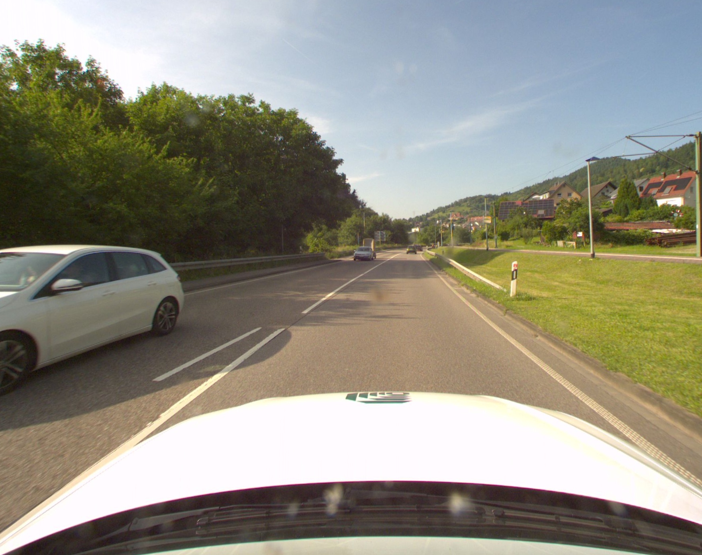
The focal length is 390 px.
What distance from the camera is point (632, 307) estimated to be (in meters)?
8.21

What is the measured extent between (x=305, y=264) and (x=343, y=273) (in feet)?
29.0

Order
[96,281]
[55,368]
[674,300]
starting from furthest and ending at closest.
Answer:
[674,300] → [96,281] → [55,368]

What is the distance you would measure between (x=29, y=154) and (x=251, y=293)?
6.63 metres

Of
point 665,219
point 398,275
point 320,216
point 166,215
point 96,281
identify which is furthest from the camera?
point 665,219

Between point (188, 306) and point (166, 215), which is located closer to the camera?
point (188, 306)

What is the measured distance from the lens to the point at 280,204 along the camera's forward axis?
3316 centimetres

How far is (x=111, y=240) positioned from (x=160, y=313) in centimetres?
920

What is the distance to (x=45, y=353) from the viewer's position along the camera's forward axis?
4839 mm

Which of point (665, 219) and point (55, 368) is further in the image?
point (665, 219)

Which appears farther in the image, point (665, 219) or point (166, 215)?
point (665, 219)

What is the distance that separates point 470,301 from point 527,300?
171 centimetres

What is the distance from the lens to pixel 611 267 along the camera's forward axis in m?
15.1

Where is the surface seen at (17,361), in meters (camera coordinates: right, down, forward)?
(-3.63, 0.89, 4.58)

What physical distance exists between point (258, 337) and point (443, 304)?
544 cm

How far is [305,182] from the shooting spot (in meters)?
29.1

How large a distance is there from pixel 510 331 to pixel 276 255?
21.3 metres

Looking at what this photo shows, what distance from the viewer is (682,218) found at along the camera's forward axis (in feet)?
153

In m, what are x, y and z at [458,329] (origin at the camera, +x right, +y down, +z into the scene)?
(2.02, 0.94, 7.28)

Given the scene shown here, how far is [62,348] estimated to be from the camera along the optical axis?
5004 mm

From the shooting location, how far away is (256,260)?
23.1 meters

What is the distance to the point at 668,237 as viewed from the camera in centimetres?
3566

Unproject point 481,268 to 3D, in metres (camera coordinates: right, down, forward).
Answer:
(8.25, -0.60, 24.03)
